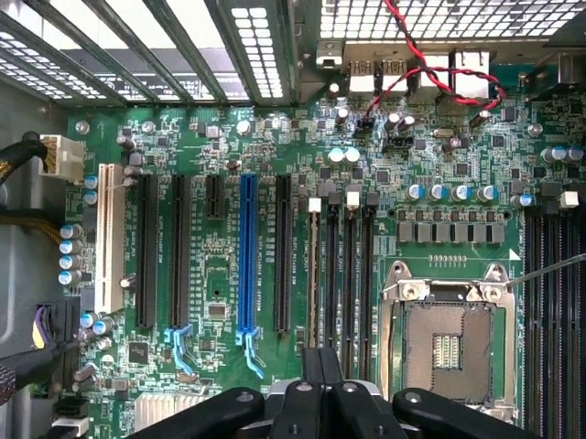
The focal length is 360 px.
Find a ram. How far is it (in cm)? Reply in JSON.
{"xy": [314, 274], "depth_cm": 20.9}
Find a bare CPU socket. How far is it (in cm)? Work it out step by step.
Pixel: (448, 338)
Opposite edges: (406, 352), (490, 353)
Size in pixels = √((490 − 406)² + (353 − 352)²) = 84 px
True size ≈ 4.8 cm
Distance from the camera = focal length × true size / size in pixels = 360 × 4.8 / 84 = 20.6 cm
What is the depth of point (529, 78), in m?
0.207
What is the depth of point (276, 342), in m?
0.214
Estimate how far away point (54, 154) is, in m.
0.197
